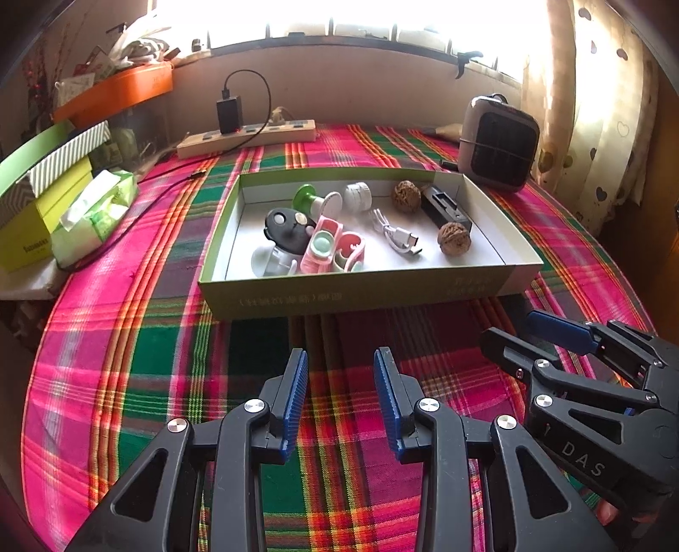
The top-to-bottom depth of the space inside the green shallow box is 3.4 cm.
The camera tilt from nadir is 44 degrees.
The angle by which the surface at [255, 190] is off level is 84 degrees.
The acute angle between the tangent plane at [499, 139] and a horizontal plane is 83 degrees.
